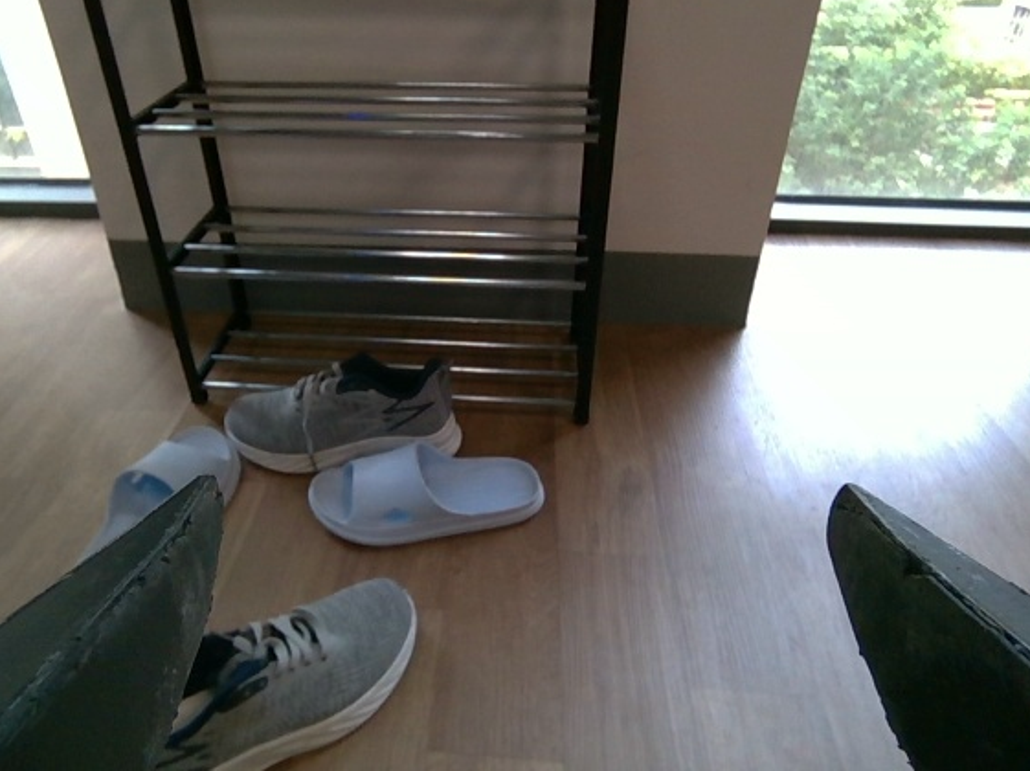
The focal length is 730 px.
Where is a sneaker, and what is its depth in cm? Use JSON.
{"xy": [362, 408], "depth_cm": 78.5}
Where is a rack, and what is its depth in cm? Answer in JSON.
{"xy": [492, 338], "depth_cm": 106.3}
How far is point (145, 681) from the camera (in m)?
0.080
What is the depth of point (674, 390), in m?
0.953
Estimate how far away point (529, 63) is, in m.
0.850
